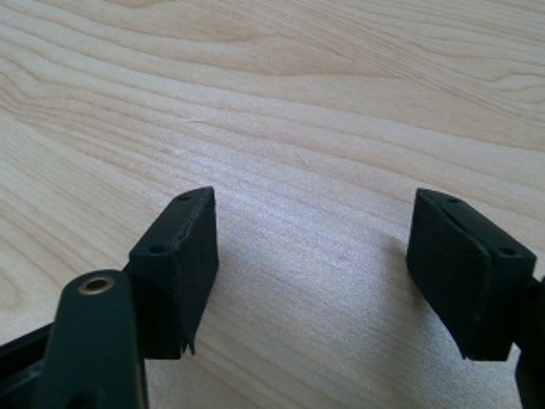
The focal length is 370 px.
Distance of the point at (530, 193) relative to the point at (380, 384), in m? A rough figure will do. That's roughly 0.08 meters.
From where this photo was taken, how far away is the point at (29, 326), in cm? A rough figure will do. 10 centimeters or so.
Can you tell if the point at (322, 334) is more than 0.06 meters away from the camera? Yes.
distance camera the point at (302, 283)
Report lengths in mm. Close to 103 millimeters.
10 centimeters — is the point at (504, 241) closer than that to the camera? Yes.
